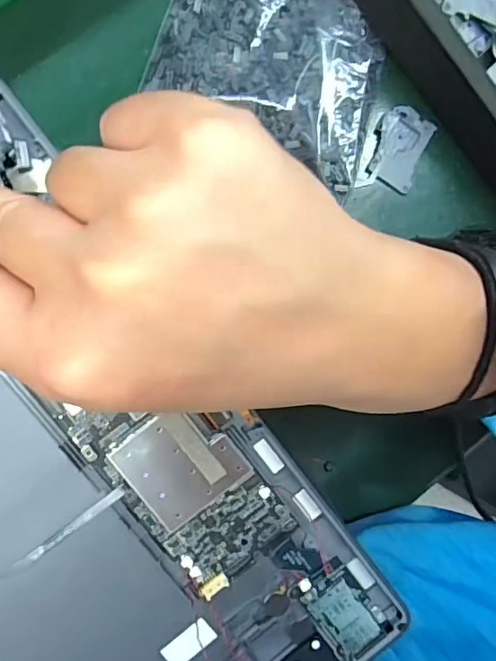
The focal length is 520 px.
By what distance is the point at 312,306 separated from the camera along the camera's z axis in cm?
12.2

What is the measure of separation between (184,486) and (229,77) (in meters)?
0.236

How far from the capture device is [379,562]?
26.3cm

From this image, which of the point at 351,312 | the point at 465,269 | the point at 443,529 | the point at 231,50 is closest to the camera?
the point at 351,312

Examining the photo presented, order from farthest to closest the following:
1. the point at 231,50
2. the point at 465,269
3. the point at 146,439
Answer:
the point at 231,50, the point at 146,439, the point at 465,269

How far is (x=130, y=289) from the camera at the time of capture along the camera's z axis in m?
0.102

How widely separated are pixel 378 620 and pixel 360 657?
1.6cm

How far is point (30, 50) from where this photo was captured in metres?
0.306

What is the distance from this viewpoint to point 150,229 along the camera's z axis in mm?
102

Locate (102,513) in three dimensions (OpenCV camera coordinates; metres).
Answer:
(-0.053, 0.066, 0.190)

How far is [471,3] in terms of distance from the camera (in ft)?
1.051

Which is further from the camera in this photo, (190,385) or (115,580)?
(115,580)

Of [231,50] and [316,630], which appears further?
[231,50]

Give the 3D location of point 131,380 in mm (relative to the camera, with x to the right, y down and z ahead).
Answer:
(-24, 10, 110)

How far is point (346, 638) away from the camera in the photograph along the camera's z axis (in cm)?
20.7

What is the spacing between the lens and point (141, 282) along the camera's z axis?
103mm

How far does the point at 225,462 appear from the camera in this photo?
194 mm

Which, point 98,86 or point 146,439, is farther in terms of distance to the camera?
point 98,86

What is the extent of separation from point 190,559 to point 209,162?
5.96 inches

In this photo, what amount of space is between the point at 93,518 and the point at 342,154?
9.76 inches

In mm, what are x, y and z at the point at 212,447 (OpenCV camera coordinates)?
(-13, 43, 193)

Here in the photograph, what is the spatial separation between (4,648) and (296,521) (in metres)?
0.119

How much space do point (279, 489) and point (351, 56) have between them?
269 millimetres
